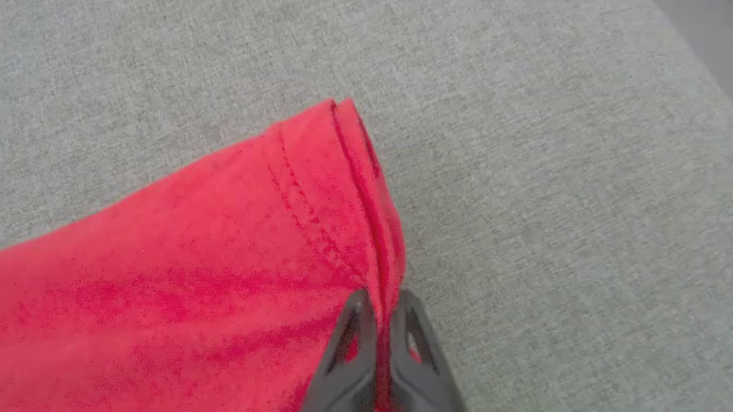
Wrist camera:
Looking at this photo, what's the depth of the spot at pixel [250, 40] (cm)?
18.1
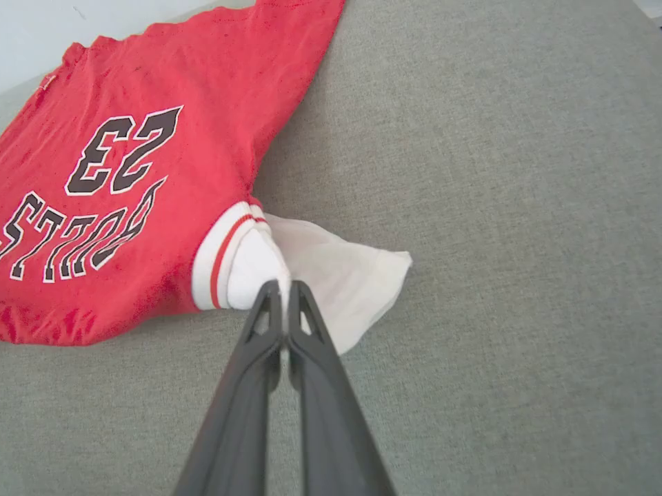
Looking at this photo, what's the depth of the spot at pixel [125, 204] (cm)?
22.6
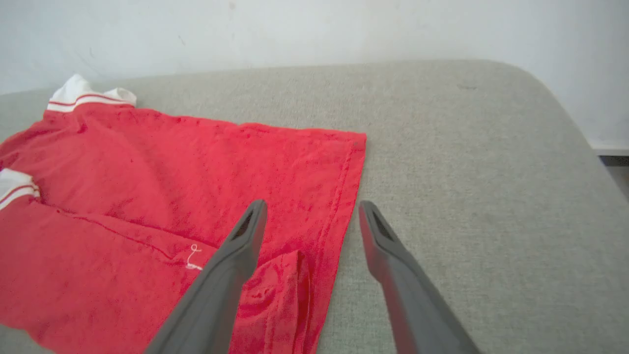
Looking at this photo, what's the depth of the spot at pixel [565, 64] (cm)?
40.1
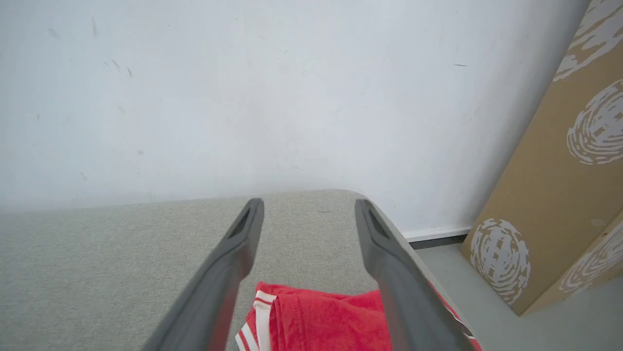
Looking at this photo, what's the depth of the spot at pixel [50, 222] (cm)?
34.4
